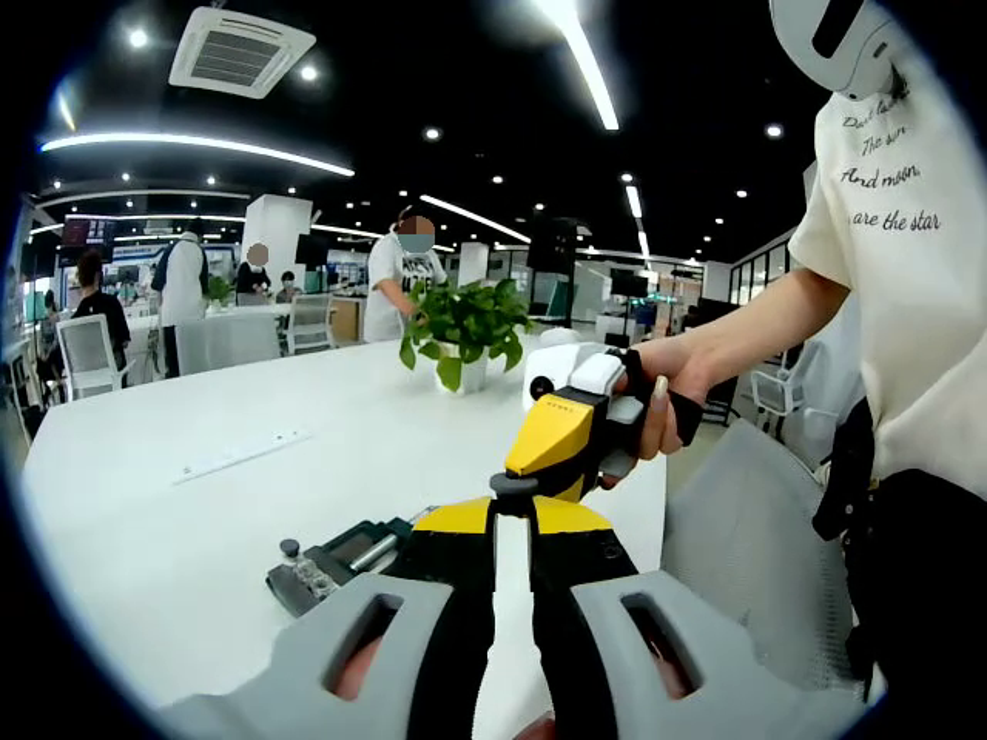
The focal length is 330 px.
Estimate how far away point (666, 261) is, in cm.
491.4
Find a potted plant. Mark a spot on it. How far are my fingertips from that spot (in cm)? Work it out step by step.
Where the fingertips would meet: pixel (515, 510), depth ~ 11.6 cm
Potted plant: pixel (460, 327), depth ~ 74.6 cm
Ahead = object depth - fingertip depth = 74.6 - 11.6 = 63.0 cm
Right of the fingertips ~ -10.9 cm
Down from the fingertips ~ -13.0 cm
Total distance = sqrt(ahead**2 + right**2 + down**2) = sqrt(63.0**2 + (-10.9)**2 + (-13.0)**2) = 65.2 cm
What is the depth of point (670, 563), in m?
0.282
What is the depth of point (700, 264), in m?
4.781
